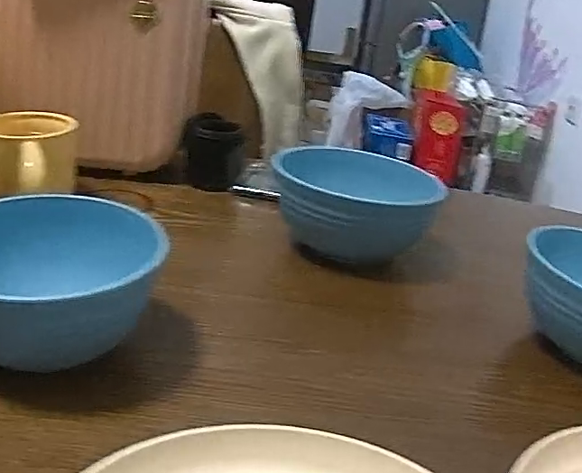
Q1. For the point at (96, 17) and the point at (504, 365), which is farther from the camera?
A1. The point at (96, 17)

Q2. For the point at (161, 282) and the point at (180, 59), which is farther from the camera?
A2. The point at (180, 59)

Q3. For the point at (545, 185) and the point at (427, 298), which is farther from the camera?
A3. The point at (545, 185)

